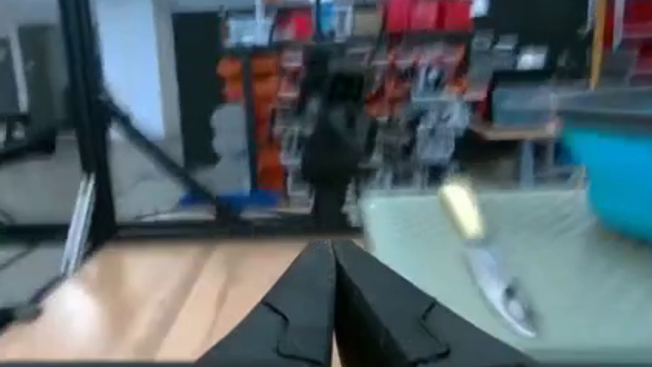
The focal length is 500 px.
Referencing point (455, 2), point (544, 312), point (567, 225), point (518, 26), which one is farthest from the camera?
point (518, 26)

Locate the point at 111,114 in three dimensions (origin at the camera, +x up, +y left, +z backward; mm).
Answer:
(103, 324, -723)

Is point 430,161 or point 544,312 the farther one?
point 430,161

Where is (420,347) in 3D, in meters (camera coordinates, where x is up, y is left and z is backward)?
(-0.020, -0.011, -0.063)

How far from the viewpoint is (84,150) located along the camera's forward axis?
723 mm

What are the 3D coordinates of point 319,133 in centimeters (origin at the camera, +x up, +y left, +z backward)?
(6.0, 0.9, -60.3)

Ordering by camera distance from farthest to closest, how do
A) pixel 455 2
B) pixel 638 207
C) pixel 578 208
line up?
pixel 455 2, pixel 578 208, pixel 638 207

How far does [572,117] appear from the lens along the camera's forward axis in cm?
28.4

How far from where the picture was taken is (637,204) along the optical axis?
0.28 meters

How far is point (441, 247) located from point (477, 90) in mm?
2309

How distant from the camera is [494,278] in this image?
0.26 meters

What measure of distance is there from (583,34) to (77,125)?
4260mm

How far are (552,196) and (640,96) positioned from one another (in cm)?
9.5

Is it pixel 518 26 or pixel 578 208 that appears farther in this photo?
pixel 518 26

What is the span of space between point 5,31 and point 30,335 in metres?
4.82

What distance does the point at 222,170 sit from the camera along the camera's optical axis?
9.813ft

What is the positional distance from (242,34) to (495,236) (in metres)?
2.87

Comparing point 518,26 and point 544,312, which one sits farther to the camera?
point 518,26

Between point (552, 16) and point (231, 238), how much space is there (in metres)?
4.09

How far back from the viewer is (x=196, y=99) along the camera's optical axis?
4172 millimetres

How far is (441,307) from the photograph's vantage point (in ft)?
0.24

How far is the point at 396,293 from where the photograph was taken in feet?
0.26

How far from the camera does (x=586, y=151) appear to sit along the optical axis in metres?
0.30
